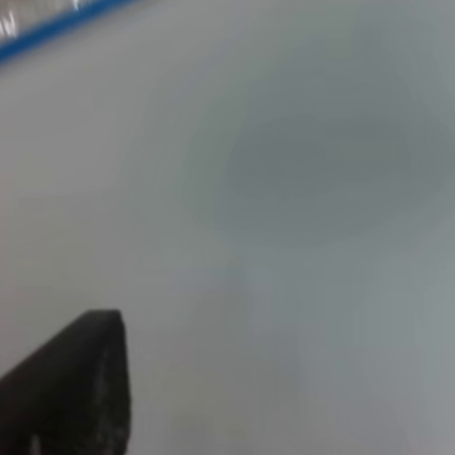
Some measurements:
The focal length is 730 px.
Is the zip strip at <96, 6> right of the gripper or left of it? From the hand's current position, the zip strip at <96, 6> is to the left.
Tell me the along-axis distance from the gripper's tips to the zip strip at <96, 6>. The approach depth from the fingertips to the zip strip at <96, 6> is about 37.3 centimeters.
